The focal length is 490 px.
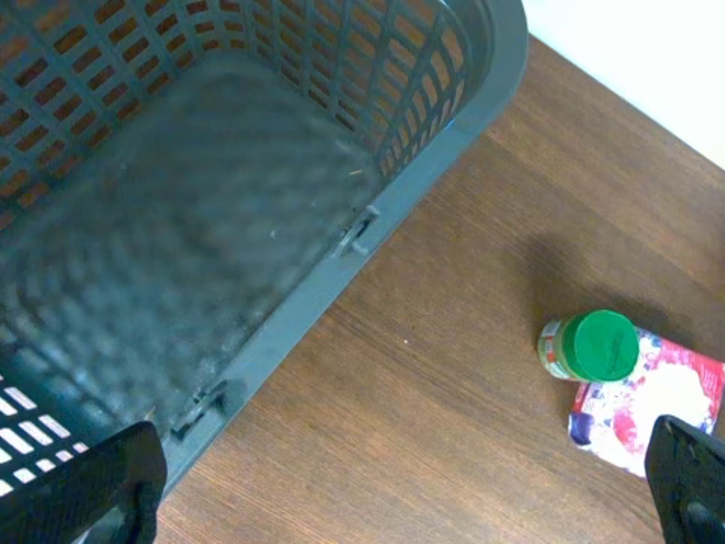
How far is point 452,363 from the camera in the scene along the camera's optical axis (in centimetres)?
50.0

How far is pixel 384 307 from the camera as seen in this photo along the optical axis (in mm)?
507

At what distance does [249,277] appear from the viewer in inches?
18.80

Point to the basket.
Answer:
(378, 197)

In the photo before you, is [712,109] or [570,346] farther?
[712,109]

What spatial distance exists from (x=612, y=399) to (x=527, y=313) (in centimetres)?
11.9

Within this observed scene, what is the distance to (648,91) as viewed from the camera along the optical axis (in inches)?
21.40

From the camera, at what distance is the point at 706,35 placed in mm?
449

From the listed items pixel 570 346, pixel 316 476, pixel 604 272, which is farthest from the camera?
pixel 604 272

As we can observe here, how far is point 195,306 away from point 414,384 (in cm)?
22.4

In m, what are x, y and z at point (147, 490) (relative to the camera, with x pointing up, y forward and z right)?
(-0.041, 0.095, -0.040)

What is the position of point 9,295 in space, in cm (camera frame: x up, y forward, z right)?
(-2.1, 46.2, -31.0)

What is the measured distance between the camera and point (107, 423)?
44.8 cm

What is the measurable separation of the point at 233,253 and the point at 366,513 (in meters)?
0.278

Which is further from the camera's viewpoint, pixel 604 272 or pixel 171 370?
pixel 604 272

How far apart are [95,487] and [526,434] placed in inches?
18.88

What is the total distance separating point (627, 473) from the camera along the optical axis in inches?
19.22

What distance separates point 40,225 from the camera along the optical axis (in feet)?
1.548
